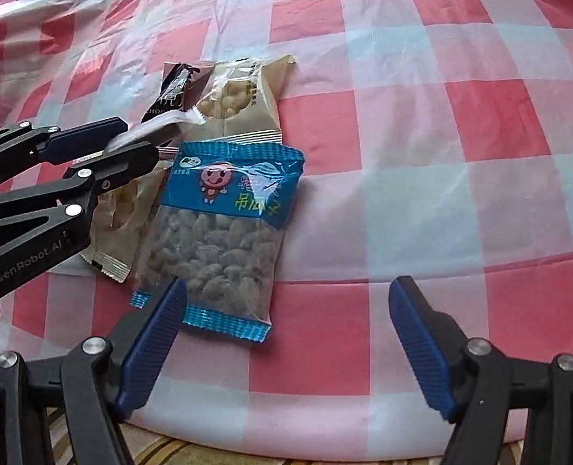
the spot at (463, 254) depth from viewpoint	14.3 cm
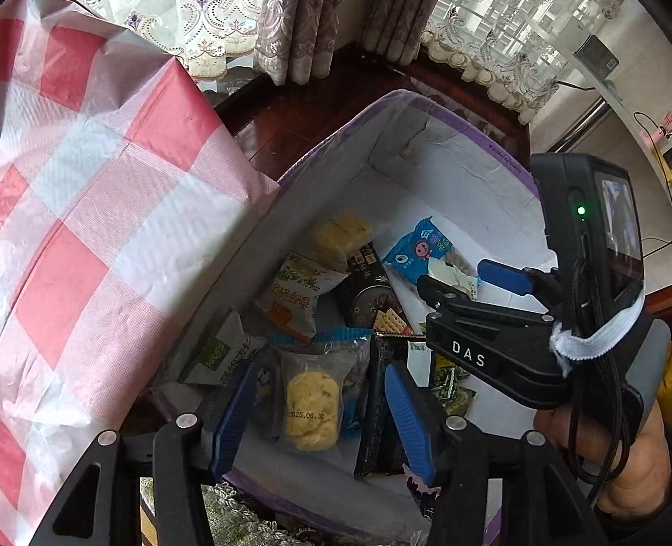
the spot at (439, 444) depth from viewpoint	6.4 cm
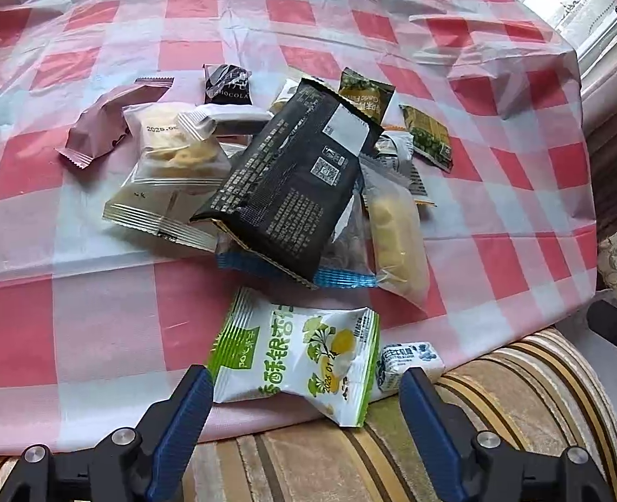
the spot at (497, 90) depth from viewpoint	34.9 cm
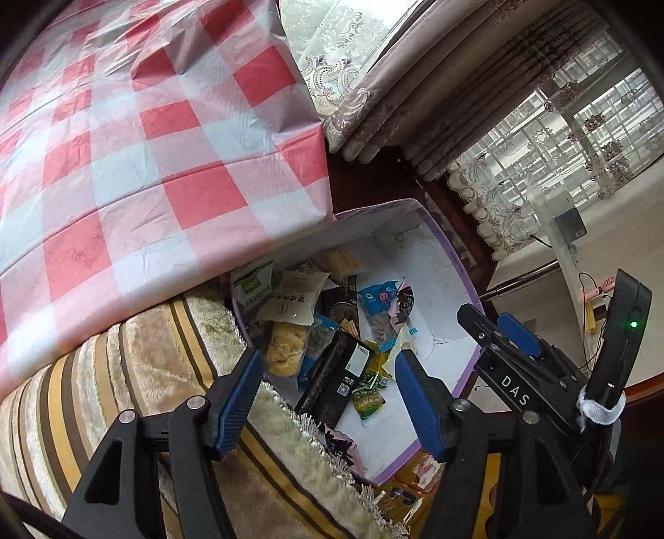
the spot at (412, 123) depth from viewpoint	119.5 cm
